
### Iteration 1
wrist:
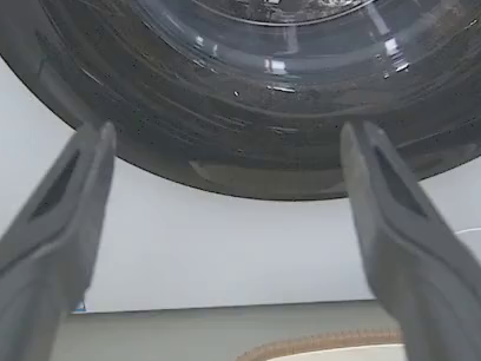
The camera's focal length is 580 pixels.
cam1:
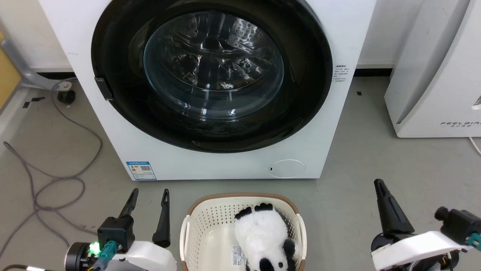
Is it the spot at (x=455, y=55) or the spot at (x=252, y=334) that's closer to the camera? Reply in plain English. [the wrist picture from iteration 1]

For the spot at (x=455, y=55) versus the spot at (x=252, y=334), closer to the camera is the spot at (x=455, y=55).


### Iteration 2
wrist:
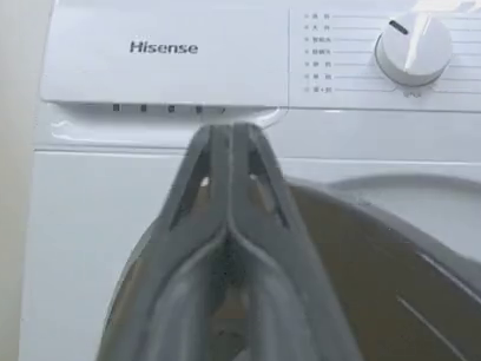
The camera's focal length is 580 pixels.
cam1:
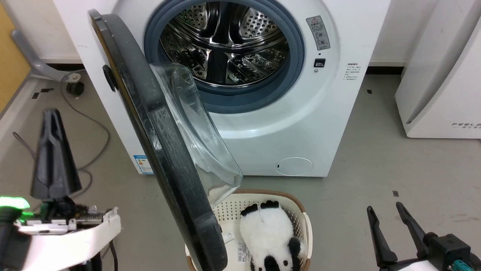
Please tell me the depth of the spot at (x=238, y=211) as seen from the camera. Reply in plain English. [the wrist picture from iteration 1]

Judging by eye, the spot at (x=238, y=211) is 569 millimetres from the camera.

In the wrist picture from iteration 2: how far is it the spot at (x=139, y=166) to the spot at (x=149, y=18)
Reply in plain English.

The Euclidean distance from the spot at (x=139, y=166) to the spot at (x=149, y=18) measures 133 millimetres.

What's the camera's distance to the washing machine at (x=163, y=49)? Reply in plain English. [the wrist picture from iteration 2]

The washing machine at (x=163, y=49) has a depth from the camera of 493 millimetres.

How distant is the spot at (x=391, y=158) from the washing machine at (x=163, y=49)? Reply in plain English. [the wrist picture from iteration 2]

The vector from the washing machine at (x=163, y=49) to the spot at (x=391, y=158) has a length of 213 millimetres.

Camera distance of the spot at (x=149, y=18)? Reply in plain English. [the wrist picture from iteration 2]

The spot at (x=149, y=18) appears at a camera distance of 498 millimetres.

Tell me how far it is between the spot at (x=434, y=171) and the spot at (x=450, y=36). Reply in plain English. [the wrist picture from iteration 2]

The spot at (x=434, y=171) and the spot at (x=450, y=36) sit about 111 millimetres from each other.

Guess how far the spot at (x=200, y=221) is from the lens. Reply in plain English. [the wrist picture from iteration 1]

Relative to the camera, the spot at (x=200, y=221) sits at a depth of 574 millimetres.

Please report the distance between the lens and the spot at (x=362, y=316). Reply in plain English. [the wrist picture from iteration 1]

The depth of the spot at (x=362, y=316) is 683 millimetres.

